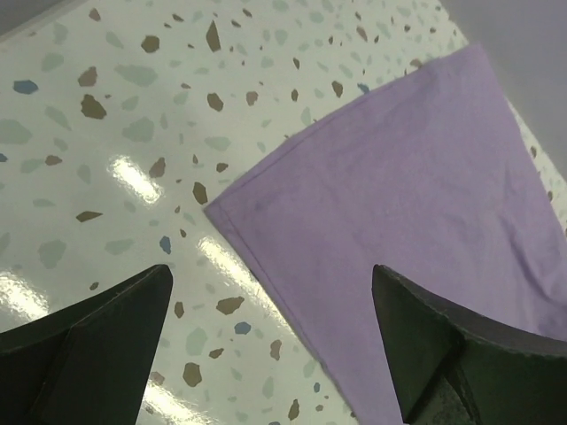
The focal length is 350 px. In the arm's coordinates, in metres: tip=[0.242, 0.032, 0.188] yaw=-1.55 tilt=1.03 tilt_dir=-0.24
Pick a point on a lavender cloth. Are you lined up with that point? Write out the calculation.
Lavender cloth: at (414, 181)
Spot straight below the gripper: (197, 267)
Offset right in the picture: about 0.262 m
Offset up in the picture: about 0.107 m
Picture right, in the arm's axes = (cos(yaw), sin(yaw)) = (cos(-1.55), sin(-1.55)) = (0.021, -1.000)
Picture up, in the arm's axes = (-sin(yaw), cos(yaw)) = (1.000, 0.021)
Move = offset right * picture right + offset up * picture up = 0.262 * (0.021, -1.000) + 0.107 * (1.000, 0.021) = (0.113, -0.260) m
New position = tip + move = (0.242, 0.032) + (0.113, -0.260) = (0.355, -0.228) m
Length of the move = sqrt(0.113^2 + (-0.260)^2) = 0.283 m
Lined up (within 0.02 m)? 0.283 >= 0.02, so no
